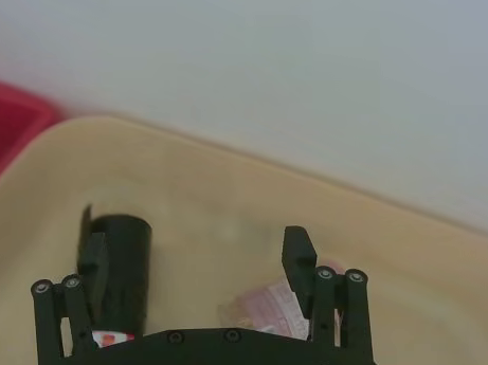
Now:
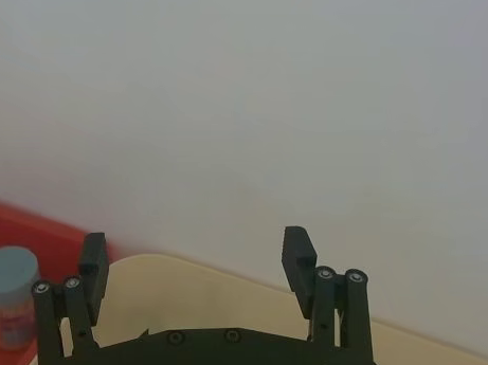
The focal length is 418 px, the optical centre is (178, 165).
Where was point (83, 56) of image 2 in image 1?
out of view
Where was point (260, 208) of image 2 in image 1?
[217, 57]
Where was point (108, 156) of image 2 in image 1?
out of view
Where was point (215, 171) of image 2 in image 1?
[154, 7]
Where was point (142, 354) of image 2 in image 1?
on the gripper
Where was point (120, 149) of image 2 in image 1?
out of view
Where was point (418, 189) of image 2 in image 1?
[434, 21]
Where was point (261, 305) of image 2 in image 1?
[227, 174]
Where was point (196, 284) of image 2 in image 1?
[151, 150]
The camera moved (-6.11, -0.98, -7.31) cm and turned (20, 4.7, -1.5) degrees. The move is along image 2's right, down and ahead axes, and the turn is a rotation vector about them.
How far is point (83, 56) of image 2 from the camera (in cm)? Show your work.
In image 1: out of view, so can't triangulate
Depth ≈ 31.5 cm
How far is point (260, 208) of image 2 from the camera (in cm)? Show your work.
In image 1: (217, 57)
Lens distortion: small
Corrected for the turn = (217, 57) rotated by (-20, -4.7, 1.5) degrees = (183, 206)
Shift in x = 183 − 260 = -77 px
Pixels from centre = 183 − 178 = 5 px
Depth = (focal length × move right − pixels from centre × move ahead) ÷ shift = (418 × (-6.11) − 5 × (-7.31)) ÷ (-77) = (-2553.98 − (-36.55)) ÷ (-77) = -2517.43 ÷ (-77) = 32.7 cm
